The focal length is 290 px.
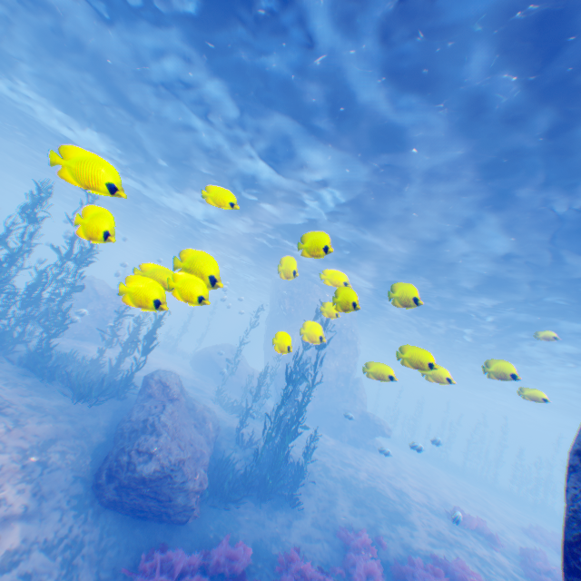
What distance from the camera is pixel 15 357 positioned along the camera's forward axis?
1276 cm

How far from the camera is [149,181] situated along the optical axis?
2208cm

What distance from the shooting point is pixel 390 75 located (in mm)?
8258

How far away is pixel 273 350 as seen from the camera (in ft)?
109

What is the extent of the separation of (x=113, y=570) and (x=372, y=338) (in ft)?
136

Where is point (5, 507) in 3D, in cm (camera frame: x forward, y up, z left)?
(659, -491, 645)

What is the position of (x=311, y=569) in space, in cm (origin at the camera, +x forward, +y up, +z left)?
(857, -824, -63)

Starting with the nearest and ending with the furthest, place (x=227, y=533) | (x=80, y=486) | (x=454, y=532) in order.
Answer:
(x=80, y=486), (x=227, y=533), (x=454, y=532)

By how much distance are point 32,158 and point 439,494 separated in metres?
45.5

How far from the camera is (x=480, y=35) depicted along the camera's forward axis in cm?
669

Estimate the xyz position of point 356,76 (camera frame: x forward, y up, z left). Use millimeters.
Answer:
(8664, 6376, -1963)

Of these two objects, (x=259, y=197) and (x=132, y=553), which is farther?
(x=259, y=197)

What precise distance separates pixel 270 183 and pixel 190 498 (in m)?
14.3

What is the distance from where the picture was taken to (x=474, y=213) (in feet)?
39.3

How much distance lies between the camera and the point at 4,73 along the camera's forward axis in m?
16.0

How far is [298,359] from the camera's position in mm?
12703

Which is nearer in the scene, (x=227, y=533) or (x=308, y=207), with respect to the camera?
(x=227, y=533)

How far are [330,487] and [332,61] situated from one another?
58.0 feet

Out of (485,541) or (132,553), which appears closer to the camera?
(132,553)

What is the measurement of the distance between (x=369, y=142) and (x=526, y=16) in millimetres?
5035

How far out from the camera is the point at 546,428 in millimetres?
63312

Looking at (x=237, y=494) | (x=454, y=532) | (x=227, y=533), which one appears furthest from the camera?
(x=454, y=532)

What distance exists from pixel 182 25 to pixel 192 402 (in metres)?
14.6
